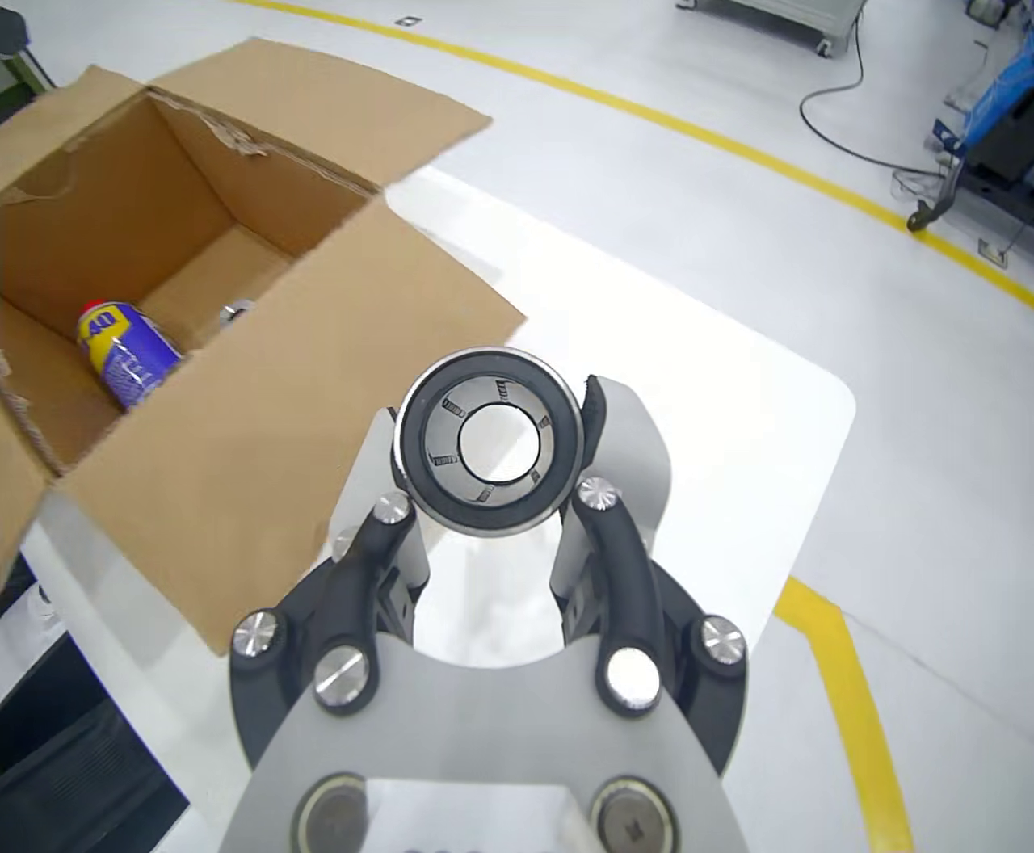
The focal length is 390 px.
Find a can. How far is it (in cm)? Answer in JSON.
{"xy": [125, 351], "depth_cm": 30.8}
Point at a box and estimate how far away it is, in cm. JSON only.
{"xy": [241, 387], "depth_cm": 19.6}
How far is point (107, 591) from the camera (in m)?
0.305
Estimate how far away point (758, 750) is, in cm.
70.7
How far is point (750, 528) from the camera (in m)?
0.303
